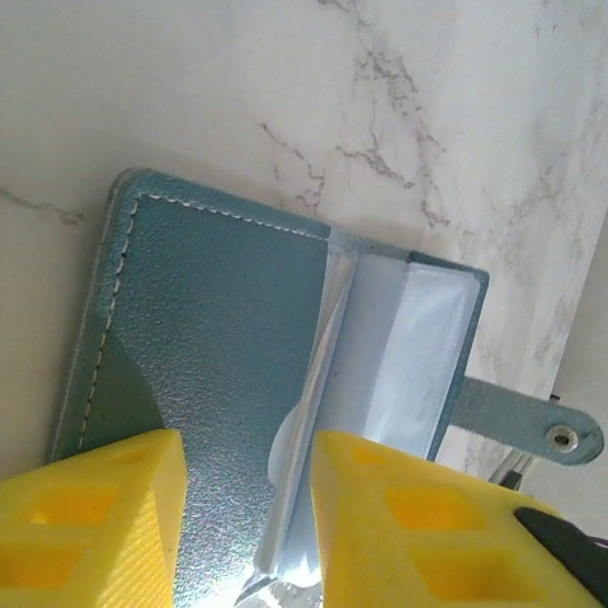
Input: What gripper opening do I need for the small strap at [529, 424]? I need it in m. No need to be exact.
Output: The small strap at [529, 424]: about 0.02 meters.
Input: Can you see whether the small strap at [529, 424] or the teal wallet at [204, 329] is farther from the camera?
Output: It would be the small strap.
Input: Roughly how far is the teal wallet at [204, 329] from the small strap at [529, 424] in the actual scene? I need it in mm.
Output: Somewhere around 141 millimeters.
